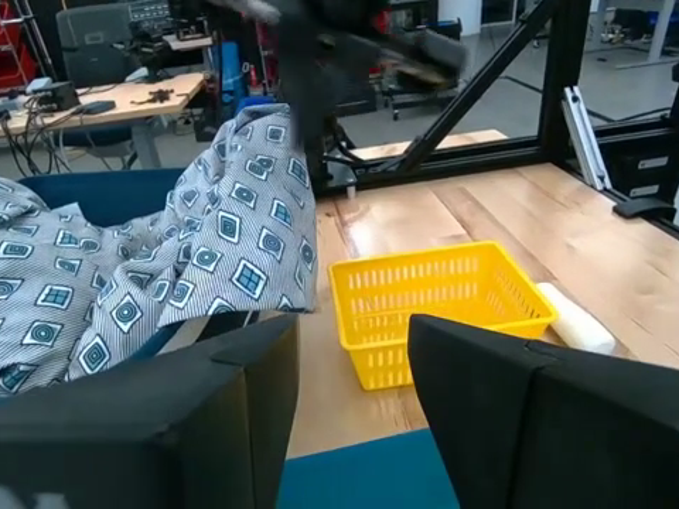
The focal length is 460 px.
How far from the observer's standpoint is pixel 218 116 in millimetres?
2028

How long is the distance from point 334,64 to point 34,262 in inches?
9.39

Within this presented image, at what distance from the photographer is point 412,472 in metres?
0.260

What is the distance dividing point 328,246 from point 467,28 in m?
3.816

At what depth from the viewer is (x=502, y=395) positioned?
65 mm

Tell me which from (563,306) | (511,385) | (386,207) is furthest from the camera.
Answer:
(386,207)

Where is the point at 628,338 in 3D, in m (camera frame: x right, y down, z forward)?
(0.233, 0.068, 0.379)

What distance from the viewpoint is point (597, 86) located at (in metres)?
3.493

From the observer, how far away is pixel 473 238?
1.751 ft

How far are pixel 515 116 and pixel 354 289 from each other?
3085 mm

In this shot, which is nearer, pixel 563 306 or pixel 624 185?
pixel 563 306

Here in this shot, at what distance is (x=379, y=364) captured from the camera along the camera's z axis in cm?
32.7

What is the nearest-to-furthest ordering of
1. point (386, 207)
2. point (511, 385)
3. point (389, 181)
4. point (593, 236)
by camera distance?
point (511, 385)
point (593, 236)
point (386, 207)
point (389, 181)

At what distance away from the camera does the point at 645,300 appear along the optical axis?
1.363 feet

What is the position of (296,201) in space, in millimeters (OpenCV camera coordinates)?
(-29, -35, 304)

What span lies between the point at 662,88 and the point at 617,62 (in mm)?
843

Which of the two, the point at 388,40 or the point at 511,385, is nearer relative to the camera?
the point at 511,385

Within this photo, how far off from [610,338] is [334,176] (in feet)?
1.389

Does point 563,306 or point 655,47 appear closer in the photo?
point 563,306

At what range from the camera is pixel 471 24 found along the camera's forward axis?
374.2cm

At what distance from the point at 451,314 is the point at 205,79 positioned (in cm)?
192.1

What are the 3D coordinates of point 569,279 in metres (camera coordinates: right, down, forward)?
(0.221, 0.024, 0.452)

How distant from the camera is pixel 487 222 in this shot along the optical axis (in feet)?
1.847
